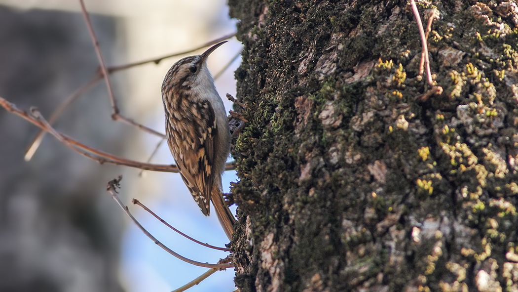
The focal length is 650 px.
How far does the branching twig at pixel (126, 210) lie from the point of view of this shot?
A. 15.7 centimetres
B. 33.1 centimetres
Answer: B
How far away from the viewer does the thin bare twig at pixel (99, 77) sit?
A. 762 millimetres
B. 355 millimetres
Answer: B
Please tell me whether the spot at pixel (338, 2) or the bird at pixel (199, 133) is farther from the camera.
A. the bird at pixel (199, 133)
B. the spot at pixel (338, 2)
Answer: A
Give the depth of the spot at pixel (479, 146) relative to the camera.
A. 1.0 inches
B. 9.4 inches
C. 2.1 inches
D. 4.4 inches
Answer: B
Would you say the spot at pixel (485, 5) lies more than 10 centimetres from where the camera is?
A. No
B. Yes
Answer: B
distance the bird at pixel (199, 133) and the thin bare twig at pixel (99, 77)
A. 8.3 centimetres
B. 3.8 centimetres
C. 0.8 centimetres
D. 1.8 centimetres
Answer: A
